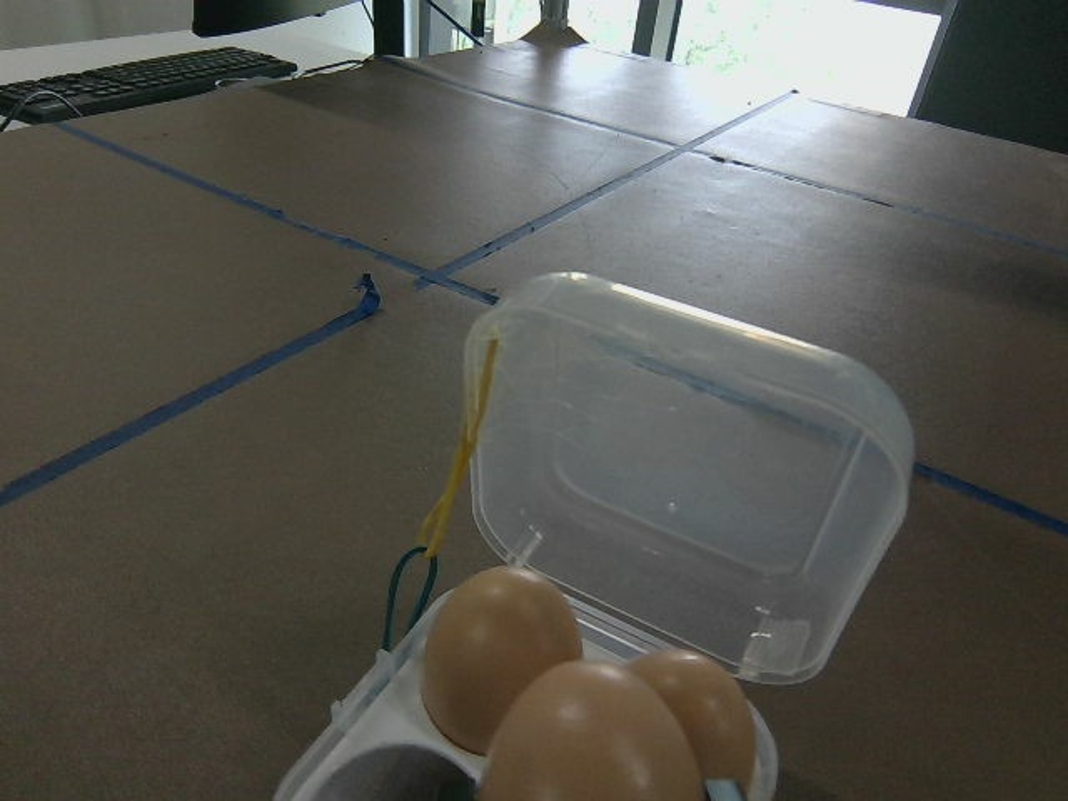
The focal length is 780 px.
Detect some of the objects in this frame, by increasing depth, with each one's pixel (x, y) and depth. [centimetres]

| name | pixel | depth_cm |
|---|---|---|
| clear plastic egg container | [725, 489] | 20.0 |
| black keyboard | [177, 75] | 110.2 |

